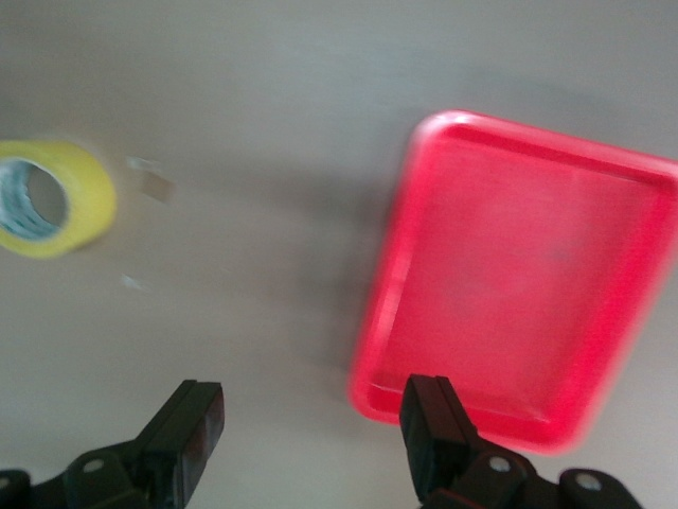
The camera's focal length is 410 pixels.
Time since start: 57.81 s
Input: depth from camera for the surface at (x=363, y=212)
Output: Maybe 41.5 centimetres.
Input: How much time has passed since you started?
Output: 57.81 seconds have passed since I started.
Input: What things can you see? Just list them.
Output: Red tray, yellow tape roll, black gripper fingers, grey surface
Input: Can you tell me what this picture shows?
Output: It shows a red tray and a roll of yellow tape on a grey surface, seen from above between my black gripper fingers.
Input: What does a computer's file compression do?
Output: It encodes data so that a file takes up less storage space.
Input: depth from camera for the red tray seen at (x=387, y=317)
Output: The depth is 44.0 centimetres.
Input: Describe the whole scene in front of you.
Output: A shallow red tray and a yellow roll of tape lie on a plain grey surface, with a few small scraps or marks near the tape. My two black gripper fingers reach in from the bottom of the view. The picture is slightly blurry.
